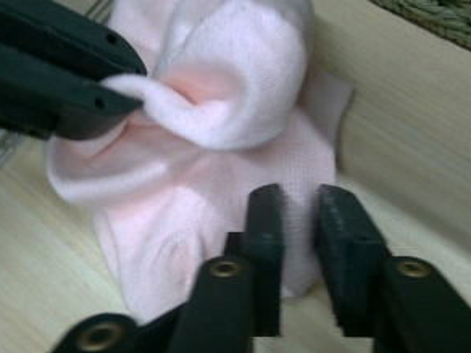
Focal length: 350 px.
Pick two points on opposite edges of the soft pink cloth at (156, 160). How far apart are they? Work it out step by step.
Actual size ≈ 8.5 cm
Edge pixels: (47, 160), (333, 160)
Size in the image = 333 - 47 = 286 px
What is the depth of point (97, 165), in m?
0.105
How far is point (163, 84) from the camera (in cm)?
9.3
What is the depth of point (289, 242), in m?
0.094
